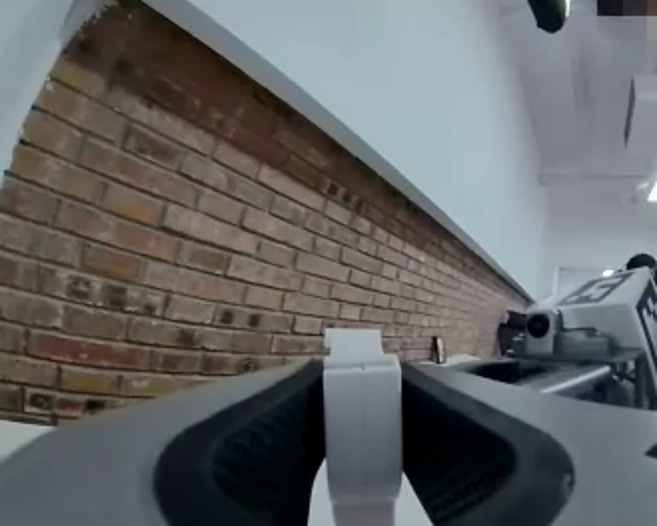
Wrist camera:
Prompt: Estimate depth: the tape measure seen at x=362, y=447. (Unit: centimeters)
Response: 9.8

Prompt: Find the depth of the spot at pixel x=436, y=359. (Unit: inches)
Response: 63.3

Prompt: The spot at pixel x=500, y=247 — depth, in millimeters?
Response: 1868

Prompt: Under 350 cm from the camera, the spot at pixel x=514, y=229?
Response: Yes

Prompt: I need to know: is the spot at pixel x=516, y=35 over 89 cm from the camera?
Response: Yes

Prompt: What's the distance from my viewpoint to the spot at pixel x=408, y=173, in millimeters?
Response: 897

